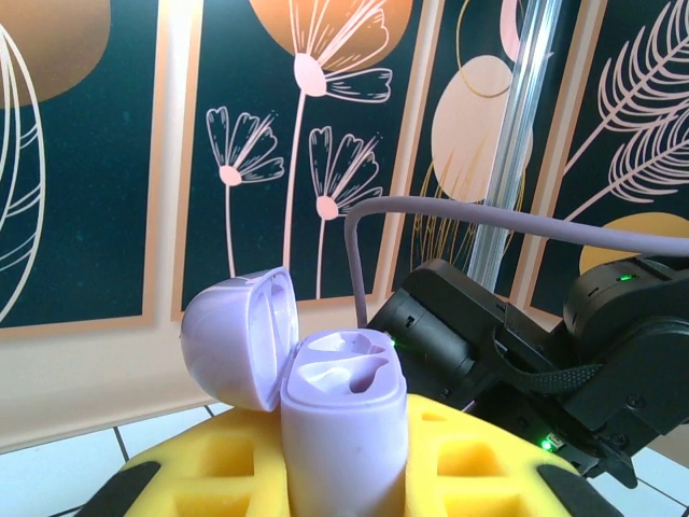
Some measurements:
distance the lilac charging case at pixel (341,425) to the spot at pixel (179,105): 46 cm
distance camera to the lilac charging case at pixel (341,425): 6 cm
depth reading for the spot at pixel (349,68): 56 cm
